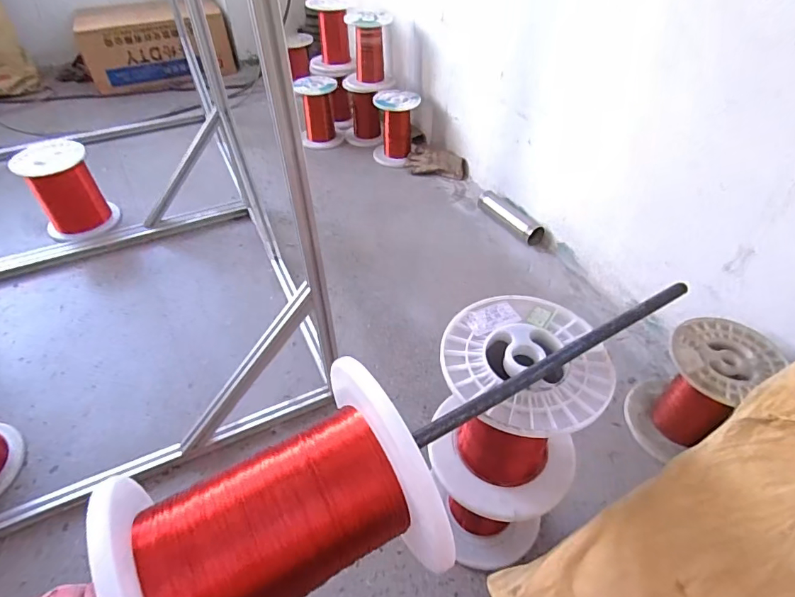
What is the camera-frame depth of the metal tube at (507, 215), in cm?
147.1
